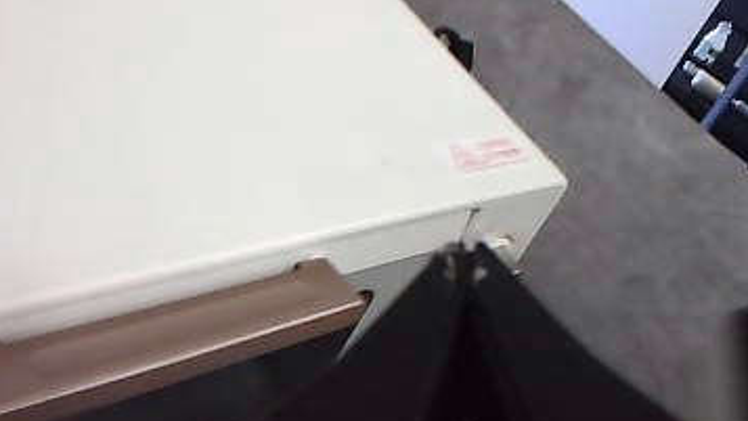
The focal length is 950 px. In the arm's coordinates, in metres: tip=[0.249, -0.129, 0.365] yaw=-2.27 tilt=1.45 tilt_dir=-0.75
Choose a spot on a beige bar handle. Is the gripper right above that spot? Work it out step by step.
Beige bar handle: at (26, 384)
Spot straight below the gripper: below the image
Error right in the image: about -0.065 m
Error up in the image: about 0.091 m
Image right, in the arm's axes = (cos(yaw), sin(yaw)) = (cos(-2.27), sin(-2.27)) = (-0.644, -0.765)
Image up, in the arm's axes = (-sin(yaw), cos(yaw)) = (0.765, -0.644)
Move = error right * image right + error up * image up = -0.065 * (-0.644, -0.765) + 0.091 * (0.765, -0.644) = (0.111, -0.009) m
Goal = tip + move = (0.249, -0.129) + (0.111, -0.009) = (0.360, -0.138) m
Length of the move = sqrt(0.111^2 + (-0.009)^2) = 0.111 m
Lined up (within 0.02 m)? 0.111 >= 0.02, so no
